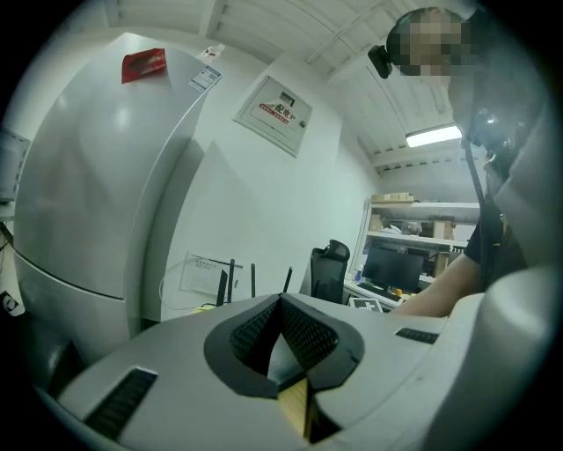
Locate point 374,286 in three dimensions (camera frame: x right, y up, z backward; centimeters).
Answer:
(103.7, -68.1, -121.5)

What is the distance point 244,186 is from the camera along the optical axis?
71.8 centimetres

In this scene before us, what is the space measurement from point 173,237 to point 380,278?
179.6 centimetres

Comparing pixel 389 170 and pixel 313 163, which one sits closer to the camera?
pixel 313 163

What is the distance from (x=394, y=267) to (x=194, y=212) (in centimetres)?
176.0

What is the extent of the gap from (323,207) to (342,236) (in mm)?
734

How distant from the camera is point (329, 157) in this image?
1.05 m

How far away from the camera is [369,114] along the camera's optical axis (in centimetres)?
128.5

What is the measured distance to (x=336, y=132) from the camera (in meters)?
1.10

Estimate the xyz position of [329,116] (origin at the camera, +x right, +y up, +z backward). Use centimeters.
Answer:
(47.9, 106.6, -104.4)

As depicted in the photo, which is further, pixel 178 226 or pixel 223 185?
pixel 223 185

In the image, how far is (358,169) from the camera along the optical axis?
1713 mm

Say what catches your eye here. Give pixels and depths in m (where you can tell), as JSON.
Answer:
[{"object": "ceiling strip light", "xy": [434, 136]}, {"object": "computer monitor", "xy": [398, 265], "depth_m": 1.065}]

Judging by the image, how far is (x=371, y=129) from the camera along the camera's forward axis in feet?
4.98

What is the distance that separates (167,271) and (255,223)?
545mm

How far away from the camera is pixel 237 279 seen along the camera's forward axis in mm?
710

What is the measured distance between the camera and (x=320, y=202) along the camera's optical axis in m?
1.02

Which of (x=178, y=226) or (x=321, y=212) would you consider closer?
(x=178, y=226)
